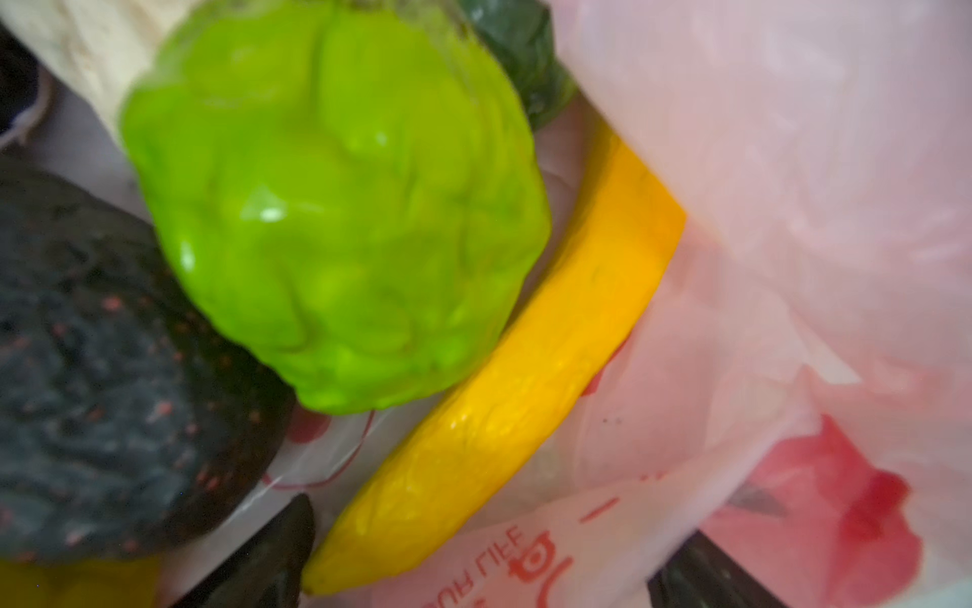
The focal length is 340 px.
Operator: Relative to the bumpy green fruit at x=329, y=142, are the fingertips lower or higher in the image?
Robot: Lower.
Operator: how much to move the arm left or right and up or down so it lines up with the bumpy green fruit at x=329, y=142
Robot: 1.9cm to the left and 8.7cm up.
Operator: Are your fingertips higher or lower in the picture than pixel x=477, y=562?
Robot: Higher.
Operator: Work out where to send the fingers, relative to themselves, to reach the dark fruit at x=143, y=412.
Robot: 5.2cm to the left, 5.1cm up and 1.9cm back.
